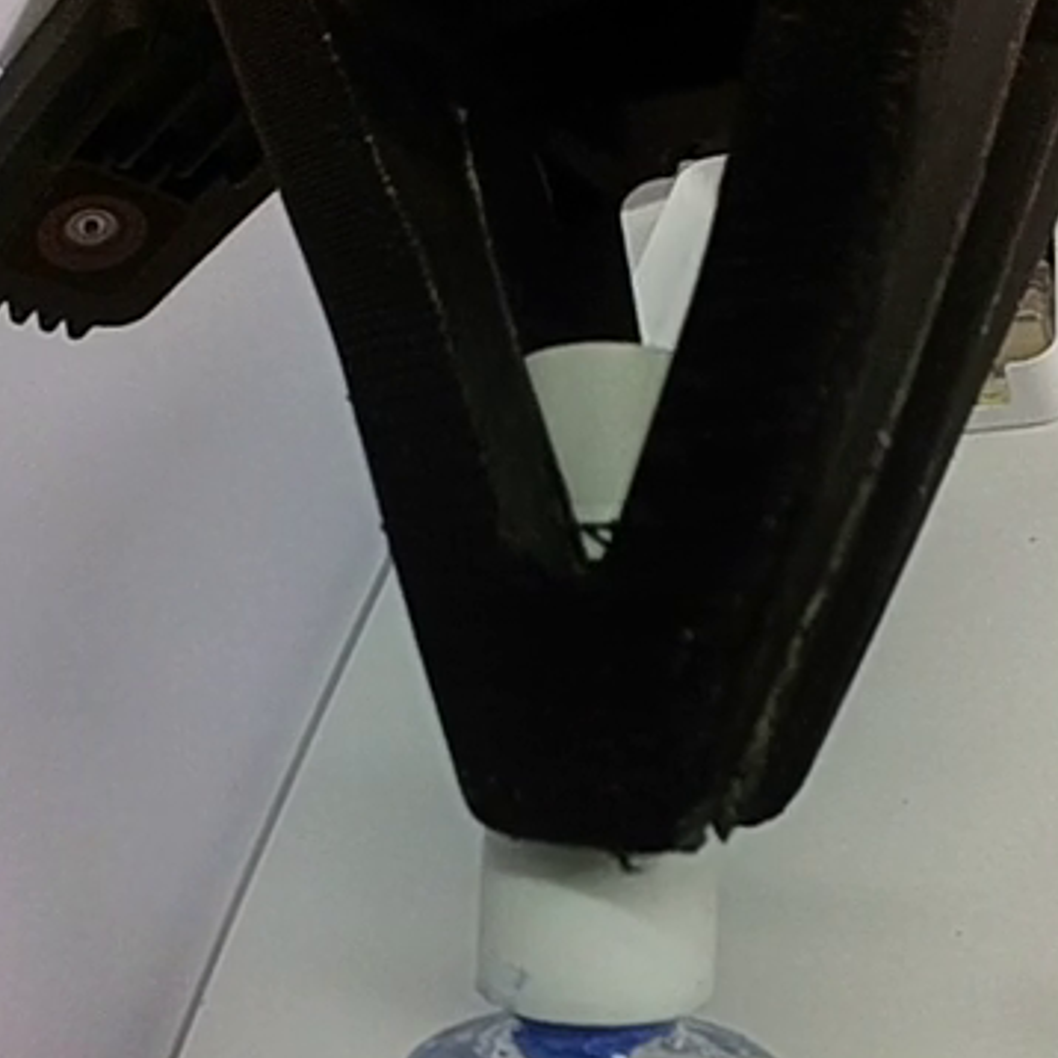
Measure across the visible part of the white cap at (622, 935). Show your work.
Physical size ≈ 1.6 cm
Endpoints: (483, 928), (716, 940)
Apparent size = √((716 − 483)² + (940 − 928)²) = 233 px
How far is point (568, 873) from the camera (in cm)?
6.2
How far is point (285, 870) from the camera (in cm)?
51.7
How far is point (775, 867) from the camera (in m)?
0.365
